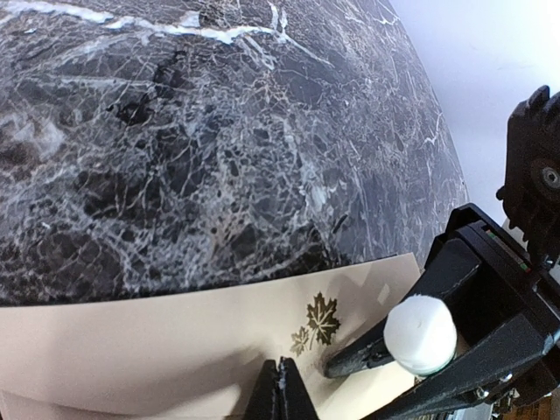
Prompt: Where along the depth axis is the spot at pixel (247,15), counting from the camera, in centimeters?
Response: It's roughly 12.8 centimetres from the lens.

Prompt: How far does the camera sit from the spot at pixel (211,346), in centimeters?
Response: Maybe 8.2 centimetres.

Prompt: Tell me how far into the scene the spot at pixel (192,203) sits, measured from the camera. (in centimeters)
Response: About 9.1 centimetres from the camera.

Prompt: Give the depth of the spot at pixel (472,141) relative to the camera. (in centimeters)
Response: It's 46.7 centimetres away.

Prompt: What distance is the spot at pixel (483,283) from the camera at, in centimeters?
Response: 10.5 centimetres.

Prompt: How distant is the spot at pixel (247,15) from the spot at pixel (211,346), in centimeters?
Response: It comes to 14.5 centimetres.

